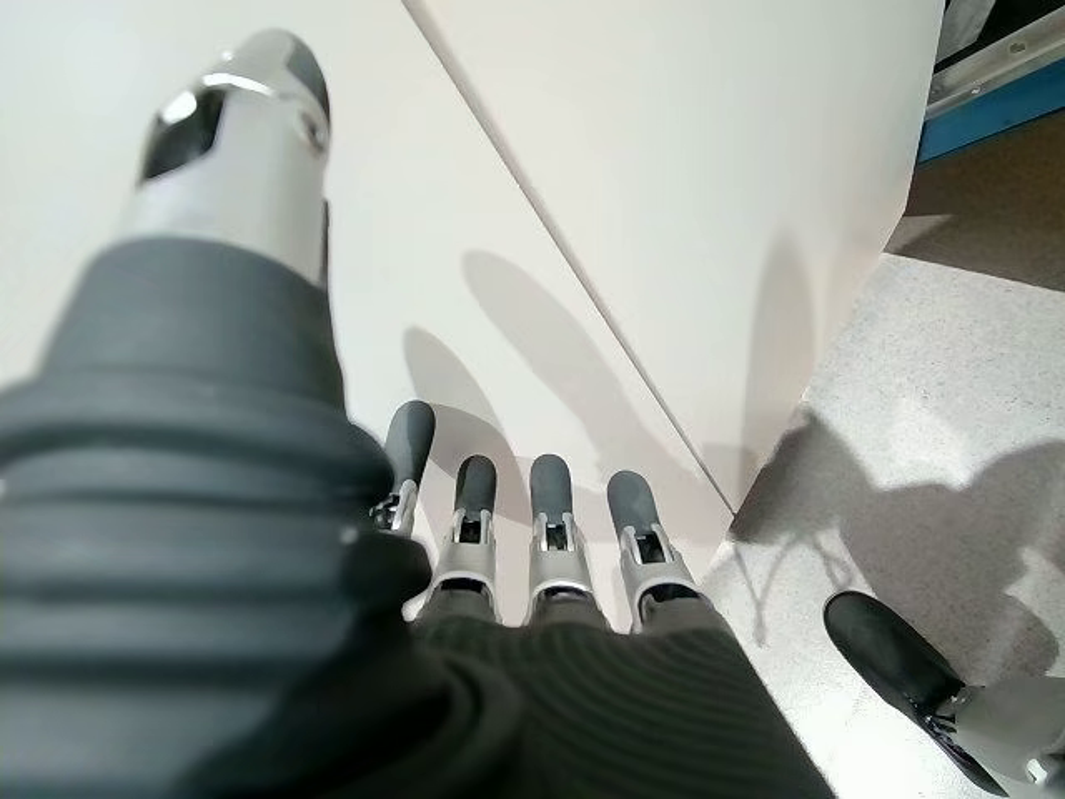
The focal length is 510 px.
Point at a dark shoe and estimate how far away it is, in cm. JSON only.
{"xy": [882, 648], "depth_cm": 48.4}
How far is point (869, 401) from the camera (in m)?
0.58
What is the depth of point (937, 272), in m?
0.60
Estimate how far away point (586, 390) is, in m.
0.25
